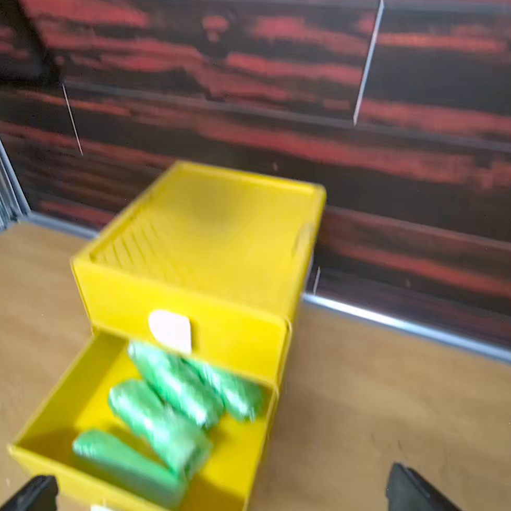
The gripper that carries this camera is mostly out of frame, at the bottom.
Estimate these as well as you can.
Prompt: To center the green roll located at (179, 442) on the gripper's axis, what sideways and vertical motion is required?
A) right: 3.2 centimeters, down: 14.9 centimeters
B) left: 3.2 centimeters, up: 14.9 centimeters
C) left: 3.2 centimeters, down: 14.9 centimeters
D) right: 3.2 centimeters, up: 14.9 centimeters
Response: C)

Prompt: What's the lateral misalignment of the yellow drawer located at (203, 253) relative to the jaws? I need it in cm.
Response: left: 1.2 centimeters

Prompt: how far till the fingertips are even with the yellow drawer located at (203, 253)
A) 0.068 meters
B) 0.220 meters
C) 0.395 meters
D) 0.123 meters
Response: B)

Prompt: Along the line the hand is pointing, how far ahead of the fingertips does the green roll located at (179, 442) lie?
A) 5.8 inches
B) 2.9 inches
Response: A)

